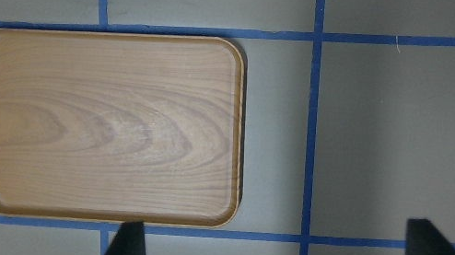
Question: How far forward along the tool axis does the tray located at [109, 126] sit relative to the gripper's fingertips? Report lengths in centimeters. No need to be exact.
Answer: 34 centimeters from the fingertips.

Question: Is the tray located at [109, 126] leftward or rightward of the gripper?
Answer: Going by the photo, left.

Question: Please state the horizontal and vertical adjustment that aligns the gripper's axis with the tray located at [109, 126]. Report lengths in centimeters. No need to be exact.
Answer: The gripper should go 17 centimeters to the left and 4 centimeters down.

